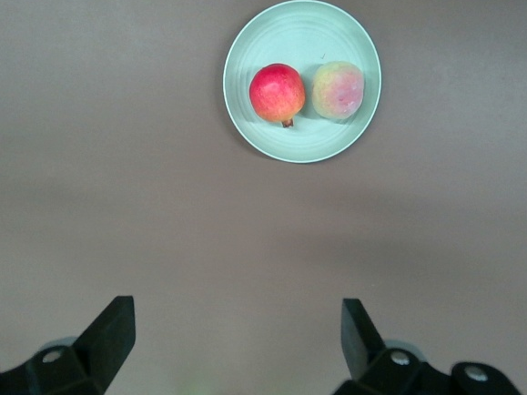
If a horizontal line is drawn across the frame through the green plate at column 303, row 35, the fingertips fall below it.
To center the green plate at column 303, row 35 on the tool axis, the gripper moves 2.8 in right and 8.8 in up.
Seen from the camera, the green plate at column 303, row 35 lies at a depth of 19.9 in.
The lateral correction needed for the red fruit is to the right.
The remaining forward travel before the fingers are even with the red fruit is 12.0 in.
